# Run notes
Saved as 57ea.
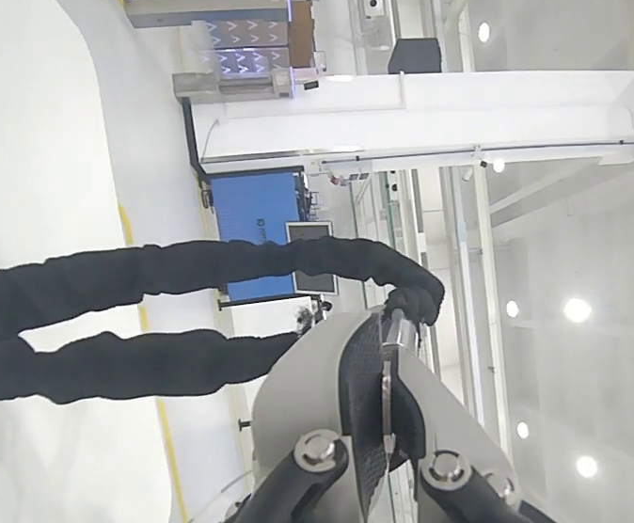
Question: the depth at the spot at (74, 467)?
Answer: 0.38 m

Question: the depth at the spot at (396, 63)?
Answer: 4.67 m

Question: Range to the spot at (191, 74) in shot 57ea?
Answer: 4.42 m

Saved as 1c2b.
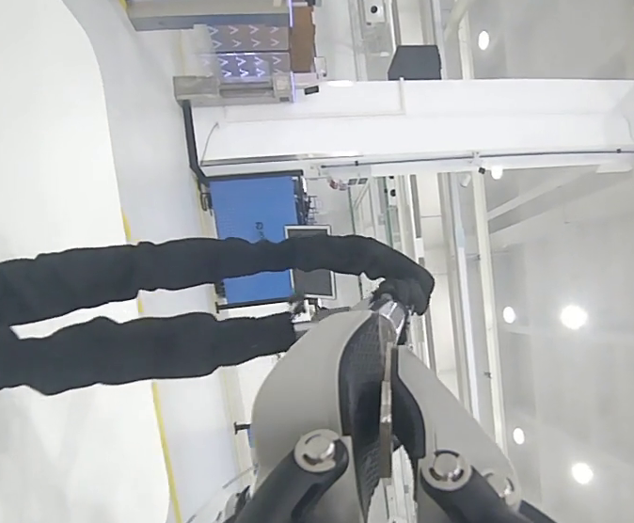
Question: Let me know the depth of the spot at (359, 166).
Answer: 4.75 m

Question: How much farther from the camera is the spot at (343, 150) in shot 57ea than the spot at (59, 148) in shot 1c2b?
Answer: 4.07 m

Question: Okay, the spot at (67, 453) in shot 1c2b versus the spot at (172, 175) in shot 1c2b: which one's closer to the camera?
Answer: the spot at (67, 453) in shot 1c2b

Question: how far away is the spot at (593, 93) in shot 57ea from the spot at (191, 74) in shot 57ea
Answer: 3.97 m

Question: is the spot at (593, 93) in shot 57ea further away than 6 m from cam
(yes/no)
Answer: no

